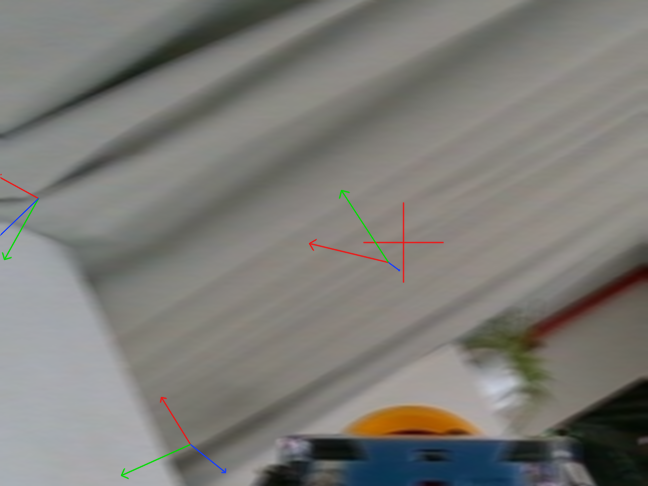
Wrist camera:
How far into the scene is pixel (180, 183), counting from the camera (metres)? Roughly 0.88m.
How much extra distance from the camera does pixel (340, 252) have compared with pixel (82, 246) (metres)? Roughly 0.27m.
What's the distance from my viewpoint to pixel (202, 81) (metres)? Roughly 0.70m.
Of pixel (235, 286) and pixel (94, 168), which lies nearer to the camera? Pixel (94, 168).
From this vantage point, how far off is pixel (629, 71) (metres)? Roughly 1.17m.
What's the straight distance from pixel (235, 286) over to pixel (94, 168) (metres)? Roughly 0.40m.
